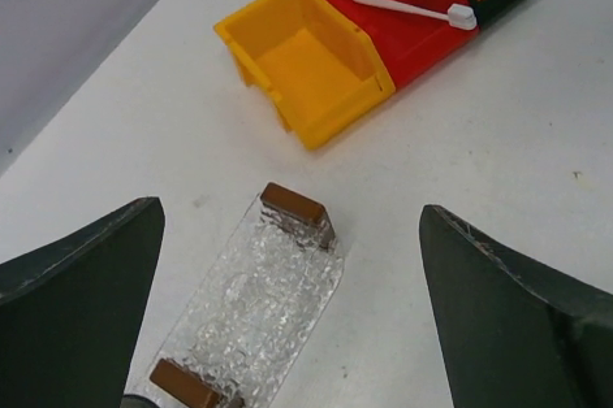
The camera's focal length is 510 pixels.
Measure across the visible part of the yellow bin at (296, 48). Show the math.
True size: about 12.0 cm
Edges: (263, 89), (354, 24)
Size in the image = sqrt((354 - 263)^2 + (89 - 24)^2) = 112 px
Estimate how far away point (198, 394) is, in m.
0.38
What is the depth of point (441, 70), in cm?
59.0
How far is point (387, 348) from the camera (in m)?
0.45
